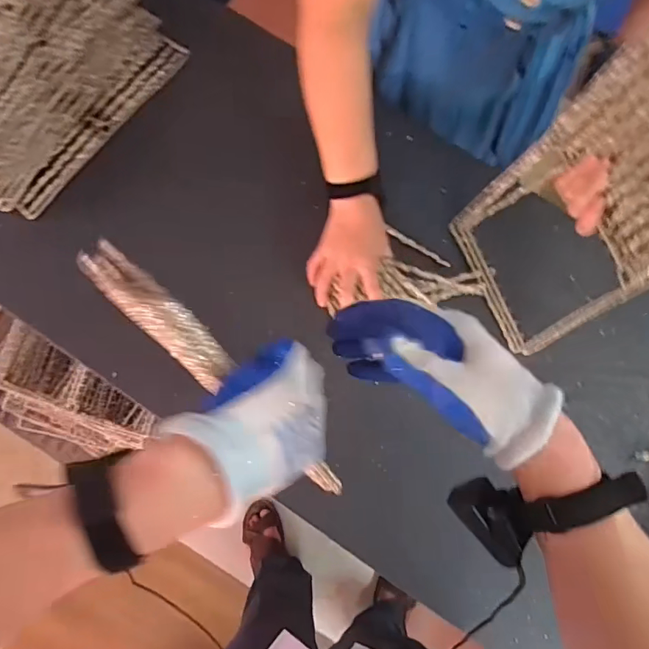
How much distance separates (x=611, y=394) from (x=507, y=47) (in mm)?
516

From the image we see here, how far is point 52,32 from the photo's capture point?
2.367 ft

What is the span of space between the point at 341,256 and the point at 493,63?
1.265 feet

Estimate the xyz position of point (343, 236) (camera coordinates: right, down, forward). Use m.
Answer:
(0.028, -0.108, 0.688)

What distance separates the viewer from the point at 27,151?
768 millimetres

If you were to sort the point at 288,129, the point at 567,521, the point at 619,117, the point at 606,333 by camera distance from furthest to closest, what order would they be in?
1. the point at 288,129
2. the point at 606,333
3. the point at 619,117
4. the point at 567,521

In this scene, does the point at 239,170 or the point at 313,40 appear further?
the point at 239,170

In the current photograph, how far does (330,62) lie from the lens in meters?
0.61

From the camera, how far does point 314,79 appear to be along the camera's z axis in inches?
24.77

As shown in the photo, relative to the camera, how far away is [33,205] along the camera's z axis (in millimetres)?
788

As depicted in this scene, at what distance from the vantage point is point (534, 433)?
30.9 centimetres

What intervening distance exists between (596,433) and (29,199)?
2.966 ft

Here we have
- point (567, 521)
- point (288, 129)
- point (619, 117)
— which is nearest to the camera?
point (567, 521)

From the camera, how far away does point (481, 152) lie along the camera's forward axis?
38.62 inches

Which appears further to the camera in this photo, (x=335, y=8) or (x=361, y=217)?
(x=361, y=217)

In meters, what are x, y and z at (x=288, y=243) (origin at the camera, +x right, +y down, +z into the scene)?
(-0.052, -0.112, 0.778)

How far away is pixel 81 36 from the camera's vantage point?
75.7 cm

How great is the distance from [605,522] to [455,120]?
2.551 ft

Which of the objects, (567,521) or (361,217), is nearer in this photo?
(567,521)

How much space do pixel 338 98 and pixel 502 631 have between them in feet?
2.31

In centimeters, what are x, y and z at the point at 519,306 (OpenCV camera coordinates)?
(30.1, -2.0, 76.6)

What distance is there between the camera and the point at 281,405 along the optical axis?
322 mm

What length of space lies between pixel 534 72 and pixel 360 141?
1.302ft
